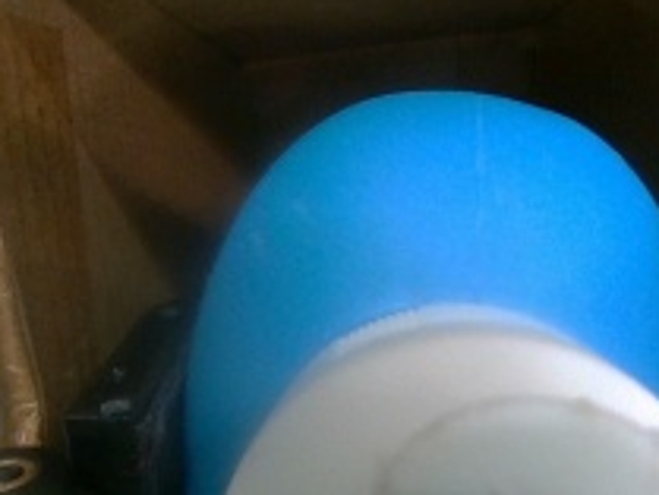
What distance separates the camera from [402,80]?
0.245 metres

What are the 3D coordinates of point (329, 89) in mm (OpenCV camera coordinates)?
(0, -55, 246)

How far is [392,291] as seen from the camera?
0.235ft

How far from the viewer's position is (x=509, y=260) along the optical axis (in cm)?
7.3

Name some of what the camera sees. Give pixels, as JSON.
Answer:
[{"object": "cardboard box", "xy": [29, 203]}]

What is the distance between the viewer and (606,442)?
0.168ft

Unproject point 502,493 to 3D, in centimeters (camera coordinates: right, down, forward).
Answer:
(1.3, 1.9, 5.2)

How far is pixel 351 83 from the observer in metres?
0.246

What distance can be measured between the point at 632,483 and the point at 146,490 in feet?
0.156

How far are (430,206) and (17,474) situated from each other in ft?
0.169

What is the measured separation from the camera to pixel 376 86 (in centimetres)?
24.6

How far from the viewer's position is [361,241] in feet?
0.243

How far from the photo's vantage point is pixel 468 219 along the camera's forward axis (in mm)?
74
